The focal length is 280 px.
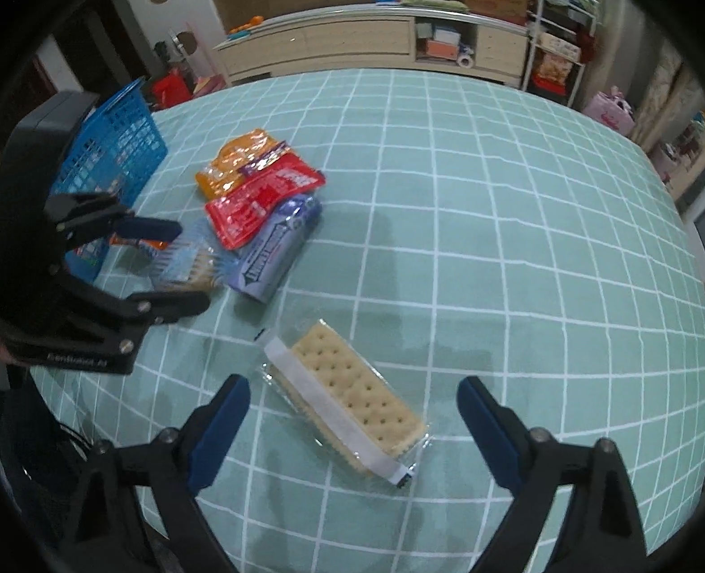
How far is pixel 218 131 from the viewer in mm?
280

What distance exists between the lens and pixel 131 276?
200 mm

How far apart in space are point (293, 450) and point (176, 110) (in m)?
0.581

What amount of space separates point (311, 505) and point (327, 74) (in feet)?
1.555

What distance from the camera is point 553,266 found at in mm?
157

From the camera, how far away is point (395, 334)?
0.153m

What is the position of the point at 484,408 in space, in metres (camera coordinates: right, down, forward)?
(0.047, 0.043, 0.083)

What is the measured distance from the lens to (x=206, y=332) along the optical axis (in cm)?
16.7

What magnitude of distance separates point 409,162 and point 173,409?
0.851ft

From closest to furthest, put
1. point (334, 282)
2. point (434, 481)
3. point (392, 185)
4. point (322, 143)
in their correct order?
point (434, 481)
point (334, 282)
point (392, 185)
point (322, 143)

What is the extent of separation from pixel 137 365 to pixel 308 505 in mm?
165

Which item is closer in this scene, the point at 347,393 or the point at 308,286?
the point at 347,393

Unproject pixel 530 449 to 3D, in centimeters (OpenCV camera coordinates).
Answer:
(5.4, 4.8, 5.9)

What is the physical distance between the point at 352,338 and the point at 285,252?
6.6 centimetres

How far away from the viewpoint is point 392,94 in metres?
0.266

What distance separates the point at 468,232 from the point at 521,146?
14.0 cm

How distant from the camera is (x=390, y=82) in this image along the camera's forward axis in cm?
28.2

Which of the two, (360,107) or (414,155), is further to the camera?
(360,107)

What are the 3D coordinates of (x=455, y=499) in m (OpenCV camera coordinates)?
(0.057, 0.115, 0.109)

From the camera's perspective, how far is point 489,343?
14.3cm

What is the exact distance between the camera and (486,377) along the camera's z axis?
13.6cm

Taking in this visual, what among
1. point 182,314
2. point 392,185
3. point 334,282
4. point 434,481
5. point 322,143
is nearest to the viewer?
point 434,481

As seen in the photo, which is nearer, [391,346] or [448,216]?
[391,346]
